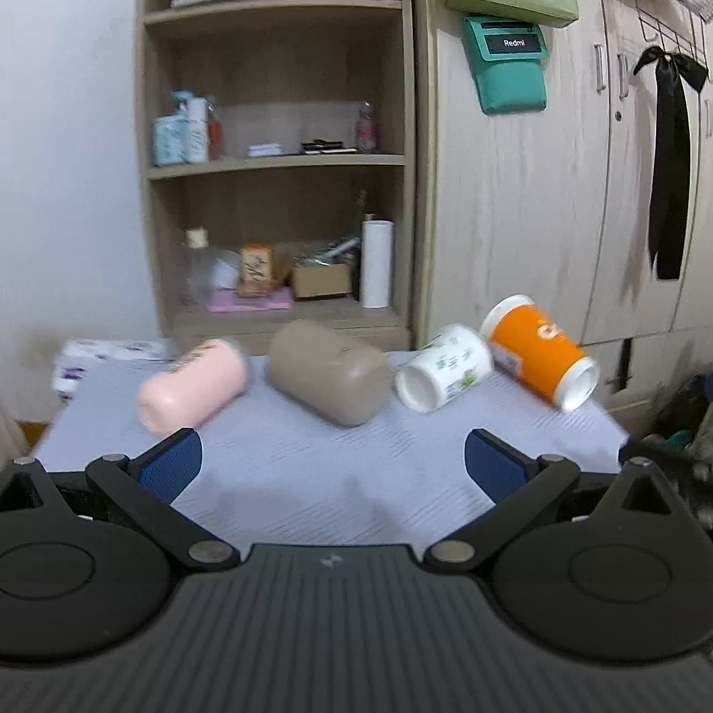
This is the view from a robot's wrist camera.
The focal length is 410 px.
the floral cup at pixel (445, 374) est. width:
57 mm.
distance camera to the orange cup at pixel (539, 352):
398 mm.
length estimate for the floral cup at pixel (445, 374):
103 mm.
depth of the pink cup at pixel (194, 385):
355 mm.
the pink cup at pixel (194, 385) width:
63 mm.
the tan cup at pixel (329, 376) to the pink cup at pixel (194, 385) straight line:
121 mm.
